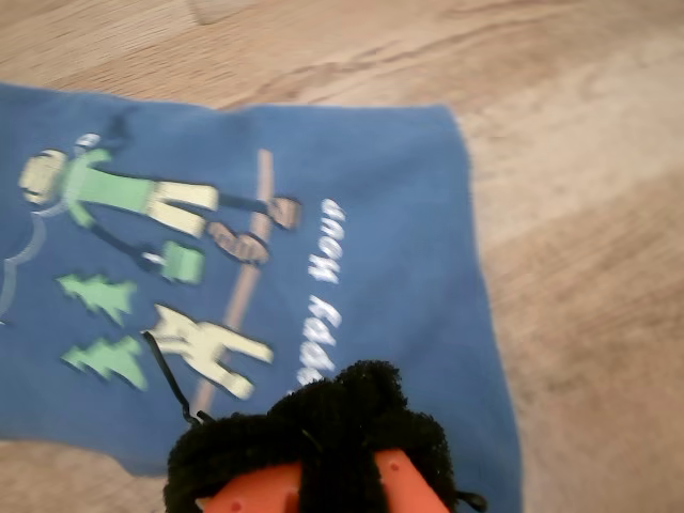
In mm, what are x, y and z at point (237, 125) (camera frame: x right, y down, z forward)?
(-43, -76, 211)

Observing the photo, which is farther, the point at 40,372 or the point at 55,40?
the point at 55,40

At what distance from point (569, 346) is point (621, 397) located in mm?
28

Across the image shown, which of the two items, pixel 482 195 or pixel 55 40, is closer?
pixel 482 195

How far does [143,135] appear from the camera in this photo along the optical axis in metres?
0.218

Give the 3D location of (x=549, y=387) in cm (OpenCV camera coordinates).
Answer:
(10.2, 5.6, 15.5)

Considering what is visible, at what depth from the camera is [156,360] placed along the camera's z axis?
0.176 m

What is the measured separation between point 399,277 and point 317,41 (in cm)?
15.5

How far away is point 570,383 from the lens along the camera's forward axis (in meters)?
0.155

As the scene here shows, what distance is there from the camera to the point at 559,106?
0.189m

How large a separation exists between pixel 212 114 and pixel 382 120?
0.099 meters

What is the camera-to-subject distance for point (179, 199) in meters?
0.200

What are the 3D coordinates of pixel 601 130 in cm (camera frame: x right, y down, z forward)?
(14.6, -6.3, 18.3)

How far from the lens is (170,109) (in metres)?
0.220

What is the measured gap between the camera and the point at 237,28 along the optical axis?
234mm

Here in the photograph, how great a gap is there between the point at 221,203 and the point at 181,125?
6.1 centimetres

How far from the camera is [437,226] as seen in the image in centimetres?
17.8

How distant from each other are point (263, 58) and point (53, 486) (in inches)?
10.03

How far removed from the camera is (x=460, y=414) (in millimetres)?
155

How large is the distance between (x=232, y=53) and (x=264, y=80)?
0.031 meters
